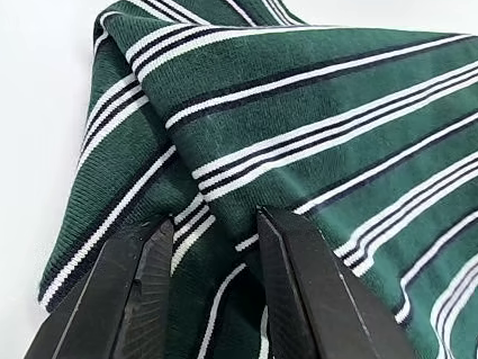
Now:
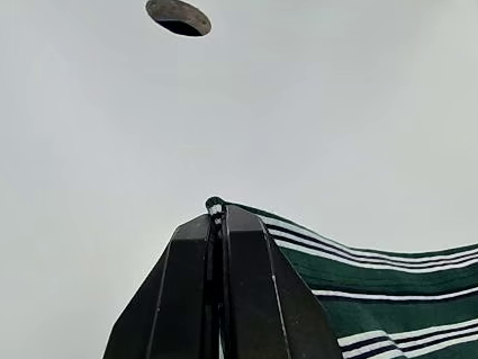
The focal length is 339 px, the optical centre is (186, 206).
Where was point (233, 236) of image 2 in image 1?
on the gripper
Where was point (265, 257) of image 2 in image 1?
on the gripper
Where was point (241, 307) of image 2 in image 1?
on the gripper
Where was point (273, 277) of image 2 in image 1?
on the gripper
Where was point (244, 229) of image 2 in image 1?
on the gripper
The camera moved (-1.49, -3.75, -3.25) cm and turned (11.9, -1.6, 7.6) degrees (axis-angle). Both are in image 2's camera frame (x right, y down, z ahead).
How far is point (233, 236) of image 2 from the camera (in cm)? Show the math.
Match in image 1: it moves with the camera, so can't triangulate
Estimated depth ≈ 7.6 cm
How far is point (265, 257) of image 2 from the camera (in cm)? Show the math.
Match in image 1: it moves with the camera, so can't triangulate
Estimated depth ≈ 7.0 cm
